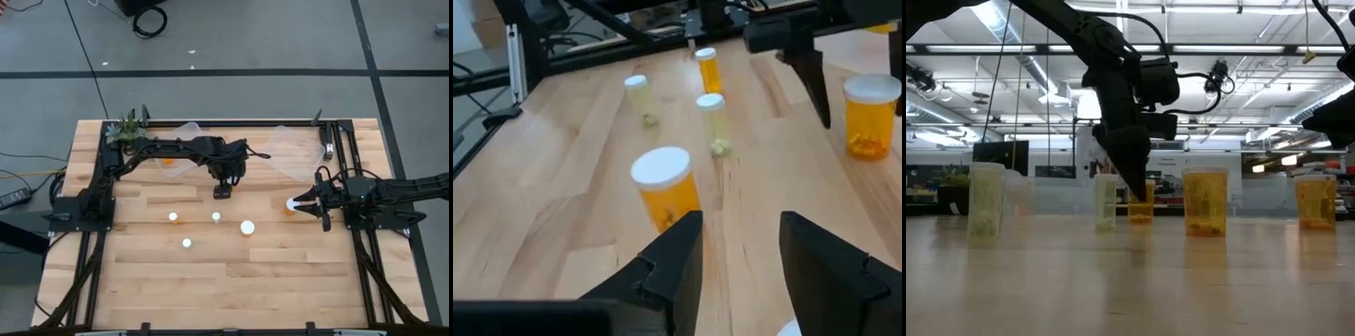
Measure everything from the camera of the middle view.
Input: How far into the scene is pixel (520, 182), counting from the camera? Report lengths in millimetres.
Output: around 431 millimetres
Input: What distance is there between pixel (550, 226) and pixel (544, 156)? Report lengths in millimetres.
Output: around 144 millimetres
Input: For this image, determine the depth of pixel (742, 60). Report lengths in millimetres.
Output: around 572 millimetres
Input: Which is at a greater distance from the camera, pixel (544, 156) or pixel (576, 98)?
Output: pixel (576, 98)
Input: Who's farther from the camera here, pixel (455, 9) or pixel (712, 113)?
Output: pixel (455, 9)
